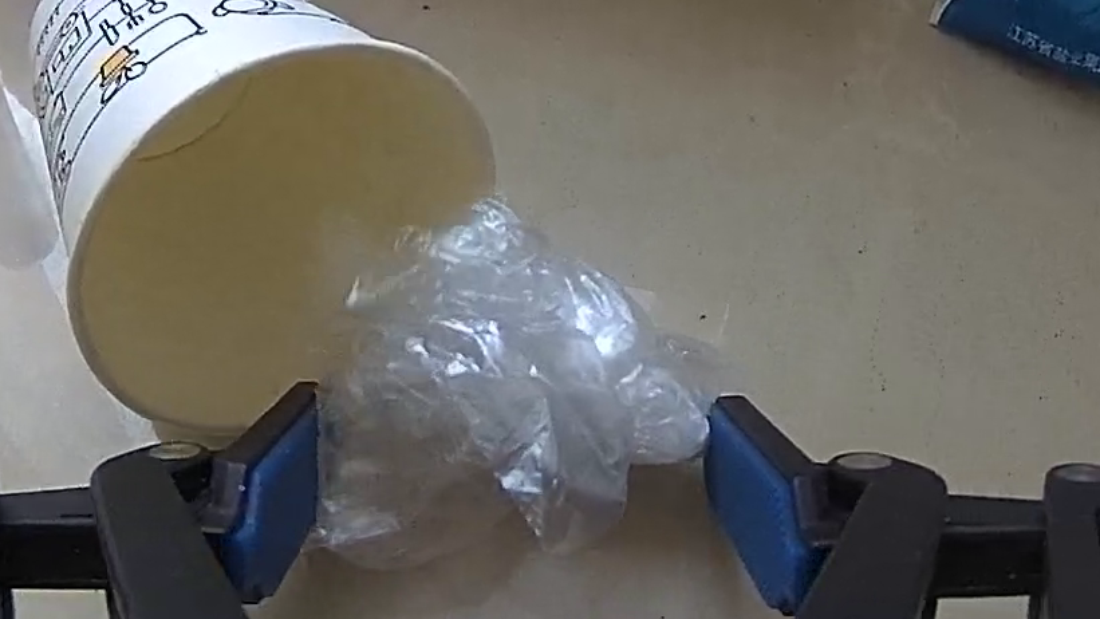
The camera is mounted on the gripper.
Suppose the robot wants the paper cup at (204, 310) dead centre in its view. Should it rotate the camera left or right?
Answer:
left
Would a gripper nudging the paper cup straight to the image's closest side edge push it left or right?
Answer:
left
